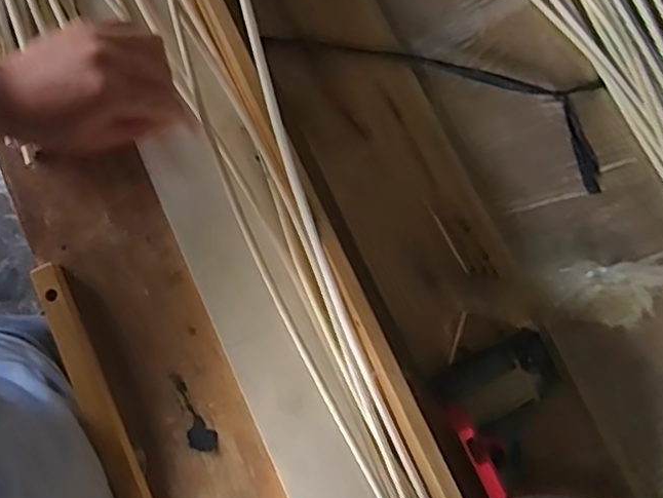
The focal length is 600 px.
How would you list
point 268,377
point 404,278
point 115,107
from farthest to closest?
point 404,278 → point 268,377 → point 115,107

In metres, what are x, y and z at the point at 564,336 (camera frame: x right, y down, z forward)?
(0.222, 0.082, 0.655)

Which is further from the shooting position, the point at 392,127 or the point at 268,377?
the point at 392,127

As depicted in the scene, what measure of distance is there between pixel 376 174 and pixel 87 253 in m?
0.306

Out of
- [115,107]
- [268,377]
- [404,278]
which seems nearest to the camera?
[115,107]

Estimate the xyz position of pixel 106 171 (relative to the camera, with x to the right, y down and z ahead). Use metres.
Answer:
(-0.191, -0.065, 0.481)

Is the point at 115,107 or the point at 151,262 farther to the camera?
the point at 151,262

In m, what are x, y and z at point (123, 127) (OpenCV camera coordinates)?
(-0.150, -0.087, 0.408)

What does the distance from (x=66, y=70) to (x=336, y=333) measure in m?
0.270

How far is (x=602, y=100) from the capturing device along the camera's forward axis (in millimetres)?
685

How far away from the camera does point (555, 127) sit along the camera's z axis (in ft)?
2.215

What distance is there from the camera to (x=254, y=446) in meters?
0.488

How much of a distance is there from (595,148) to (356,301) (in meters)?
0.370

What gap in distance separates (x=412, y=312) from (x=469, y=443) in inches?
6.75

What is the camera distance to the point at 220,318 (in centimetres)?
48.0

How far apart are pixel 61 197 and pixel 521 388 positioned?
44.4 centimetres

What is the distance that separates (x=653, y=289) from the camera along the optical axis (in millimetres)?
679

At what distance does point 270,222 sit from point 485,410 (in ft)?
0.882

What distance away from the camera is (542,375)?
605 mm

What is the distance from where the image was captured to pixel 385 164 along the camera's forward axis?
25.26 inches

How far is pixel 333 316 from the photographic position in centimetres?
47.0

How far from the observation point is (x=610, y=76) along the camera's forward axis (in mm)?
682

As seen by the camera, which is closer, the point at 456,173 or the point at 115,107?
the point at 115,107
